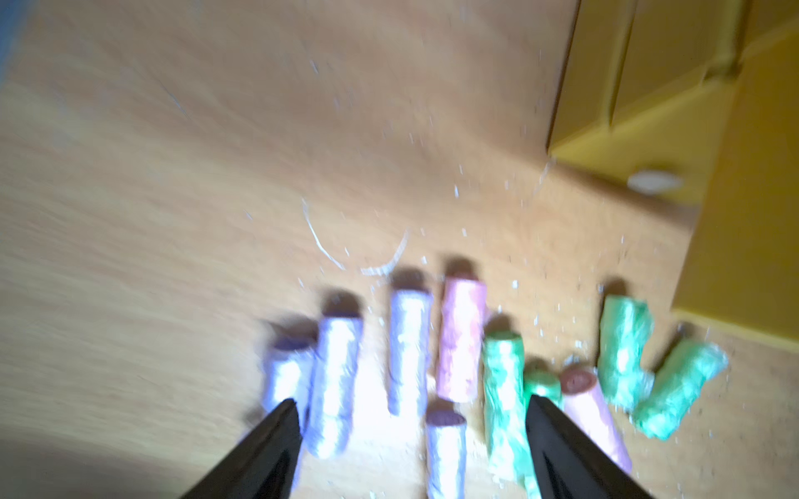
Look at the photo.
(1) Which of left or right would make the claim 'the green plastic roll at (x=695, y=362) isn't on the gripper's ___' the truth, judging by the camera view?
A. right
B. left
Solution: B.
(2) Consider two statements: the green plastic roll at (x=695, y=362) is to the right of the pink roll at (x=464, y=292), and the green plastic roll at (x=695, y=362) is to the left of the pink roll at (x=464, y=292). Which statement fails, the first claim or the second claim?
A. the first claim
B. the second claim
Solution: B.
